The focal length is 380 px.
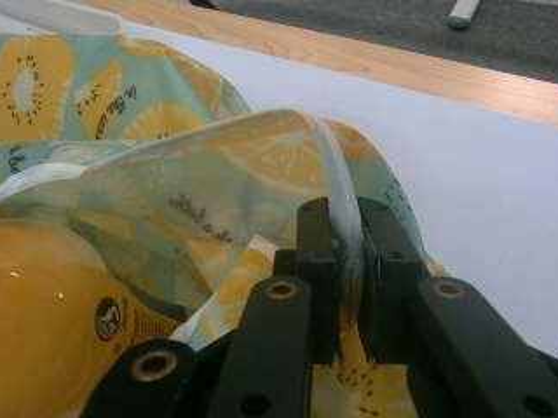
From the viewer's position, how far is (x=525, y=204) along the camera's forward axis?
213mm

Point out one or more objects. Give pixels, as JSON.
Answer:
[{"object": "bottle", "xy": [20, 321]}]

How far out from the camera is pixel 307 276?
77 millimetres

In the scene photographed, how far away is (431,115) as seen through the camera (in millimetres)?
259

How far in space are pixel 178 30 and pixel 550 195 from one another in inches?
14.30

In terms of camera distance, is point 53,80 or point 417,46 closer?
point 53,80

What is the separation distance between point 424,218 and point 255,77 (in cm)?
17.9

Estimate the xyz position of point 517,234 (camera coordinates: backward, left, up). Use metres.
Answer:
(-0.206, -0.136, -0.015)

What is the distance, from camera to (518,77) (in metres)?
0.283

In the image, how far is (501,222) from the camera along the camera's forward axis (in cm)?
21.1

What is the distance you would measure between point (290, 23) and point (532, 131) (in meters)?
1.285

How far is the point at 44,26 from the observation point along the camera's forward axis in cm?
40.0

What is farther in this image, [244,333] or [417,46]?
[417,46]

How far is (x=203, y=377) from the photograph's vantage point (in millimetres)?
59

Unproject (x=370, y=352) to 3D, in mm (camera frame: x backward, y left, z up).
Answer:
(-78, -19, -30)

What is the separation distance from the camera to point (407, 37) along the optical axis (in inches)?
47.69
